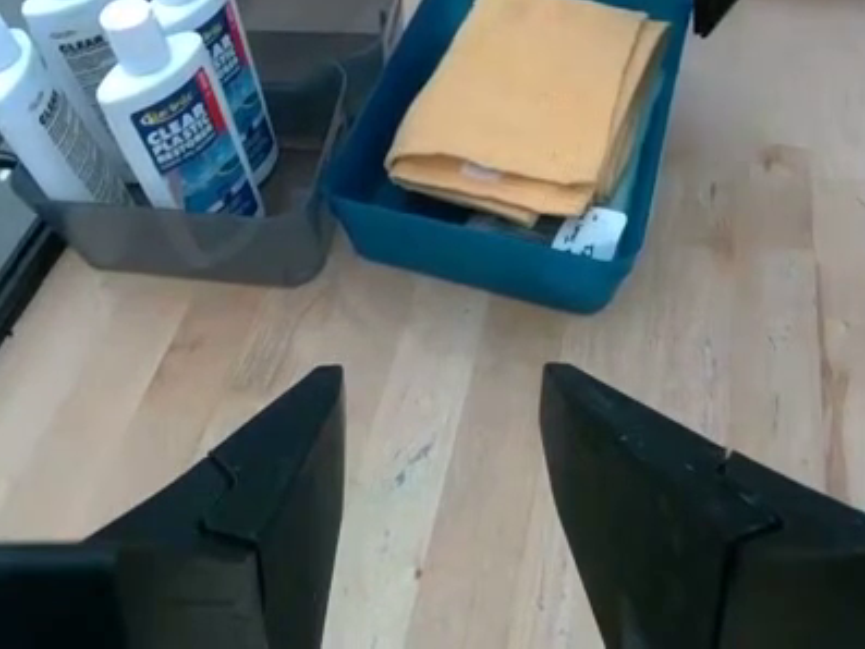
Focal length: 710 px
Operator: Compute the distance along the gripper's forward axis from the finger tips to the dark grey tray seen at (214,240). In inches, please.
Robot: about 12.1 in
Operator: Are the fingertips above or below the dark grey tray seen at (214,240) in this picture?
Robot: below
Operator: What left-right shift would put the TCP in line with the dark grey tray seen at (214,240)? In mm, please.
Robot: 106 mm to the left
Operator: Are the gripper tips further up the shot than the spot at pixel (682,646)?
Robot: yes
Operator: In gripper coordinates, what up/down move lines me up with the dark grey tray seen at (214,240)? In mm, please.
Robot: 76 mm down
